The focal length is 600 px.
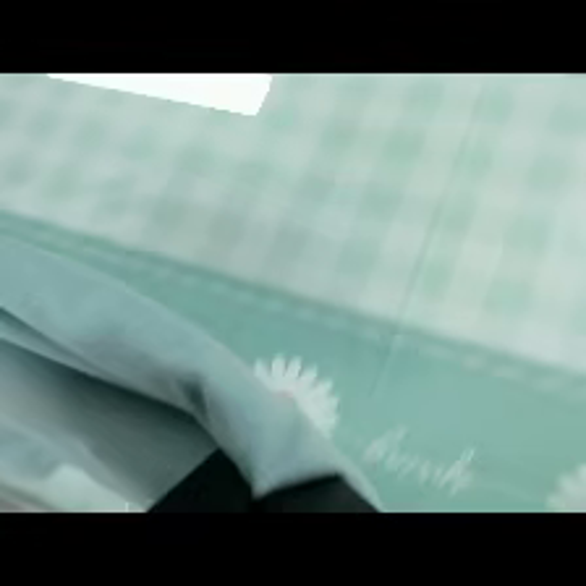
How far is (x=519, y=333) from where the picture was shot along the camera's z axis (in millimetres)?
519

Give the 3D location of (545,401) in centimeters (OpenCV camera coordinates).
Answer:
(24.3, 6.4, 50.3)

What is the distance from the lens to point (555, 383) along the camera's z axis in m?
0.505

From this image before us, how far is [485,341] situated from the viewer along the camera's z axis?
1.712 feet

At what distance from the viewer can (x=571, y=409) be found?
0.498 m

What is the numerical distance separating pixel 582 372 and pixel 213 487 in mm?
458

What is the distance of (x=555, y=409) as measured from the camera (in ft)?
1.641

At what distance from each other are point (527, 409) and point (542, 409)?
0.012m

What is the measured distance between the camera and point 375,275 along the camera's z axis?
546 millimetres

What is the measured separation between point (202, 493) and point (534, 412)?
17.33 inches

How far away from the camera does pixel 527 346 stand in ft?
1.691

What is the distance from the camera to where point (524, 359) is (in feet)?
1.684

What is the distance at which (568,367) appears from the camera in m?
0.506

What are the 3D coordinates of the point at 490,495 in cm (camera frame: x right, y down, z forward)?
(19.3, 13.9, 49.1)

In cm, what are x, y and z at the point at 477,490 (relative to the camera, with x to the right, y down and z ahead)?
(18.4, 13.6, 49.5)

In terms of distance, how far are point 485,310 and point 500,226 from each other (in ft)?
0.255
